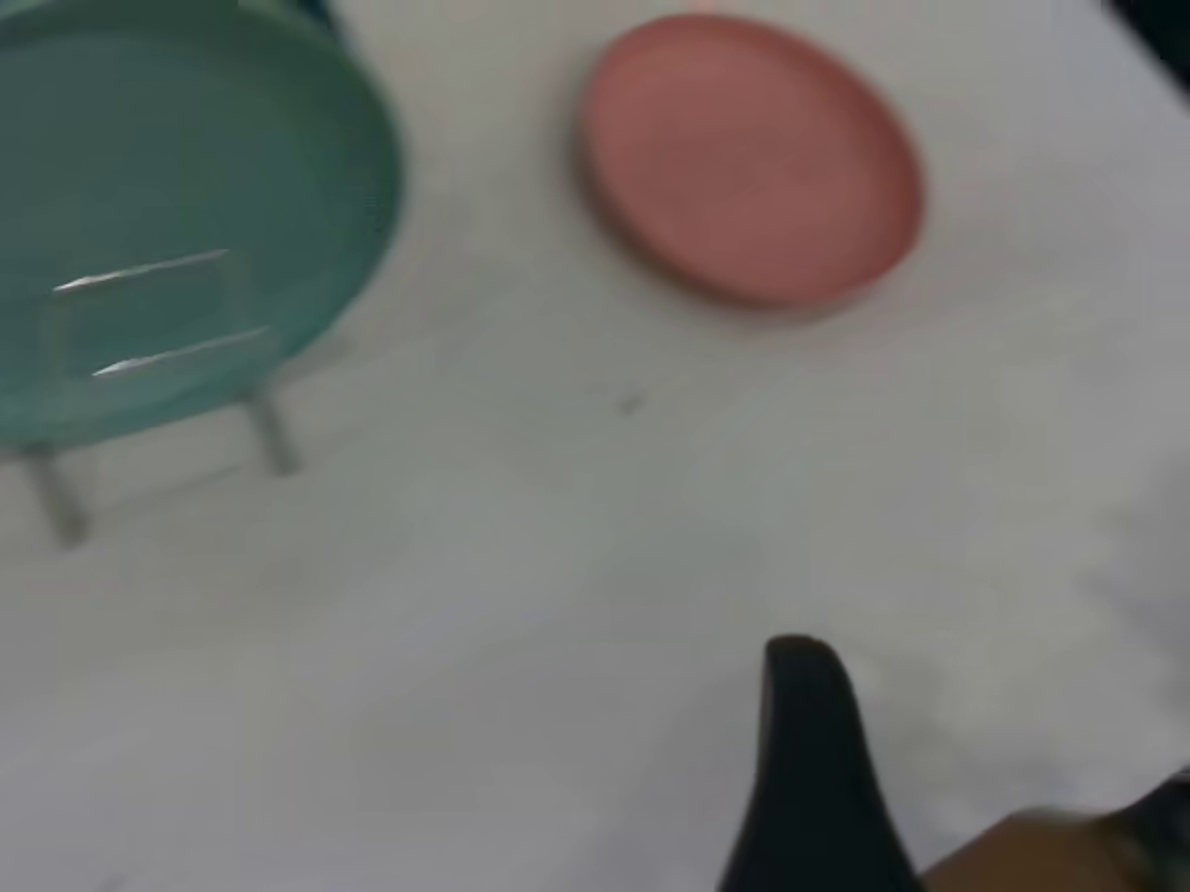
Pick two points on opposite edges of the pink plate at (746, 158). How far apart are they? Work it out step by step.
Physical size ≈ 19.8 cm
Edge pixels: (591, 82), (913, 243)
Apparent size = √((913 − 591)² + (243 − 82)²) = 360 px
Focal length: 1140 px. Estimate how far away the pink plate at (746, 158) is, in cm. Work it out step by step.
Depth = focal length × physical size ÷ apparent size = 1140 × 19.8 ÷ 360 = 62.7 cm
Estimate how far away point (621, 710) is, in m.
0.462
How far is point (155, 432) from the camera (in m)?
0.464
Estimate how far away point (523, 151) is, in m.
0.602
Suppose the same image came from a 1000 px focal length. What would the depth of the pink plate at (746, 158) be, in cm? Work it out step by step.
Depth = focal length × physical size ÷ apparent size = 1000 × 19.8 ÷ 360 = 55.0 cm
